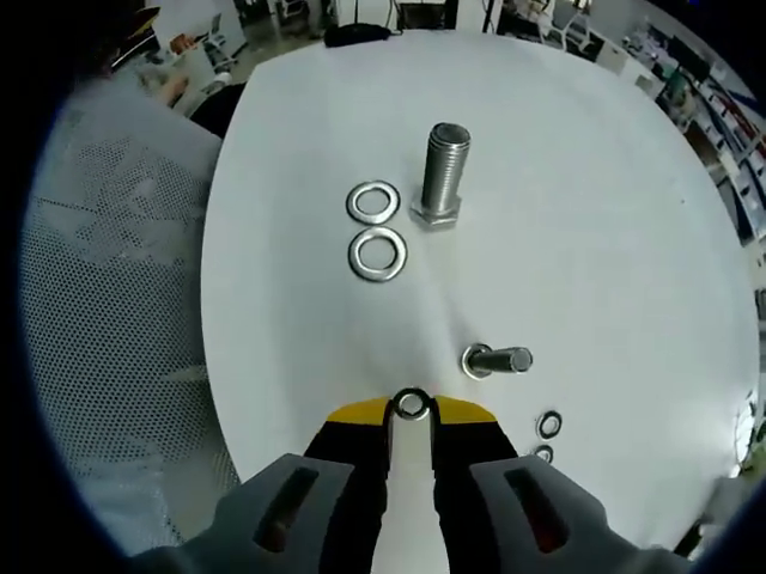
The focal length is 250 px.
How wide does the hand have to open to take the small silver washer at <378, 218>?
3.5cm
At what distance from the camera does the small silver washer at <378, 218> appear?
15.7cm
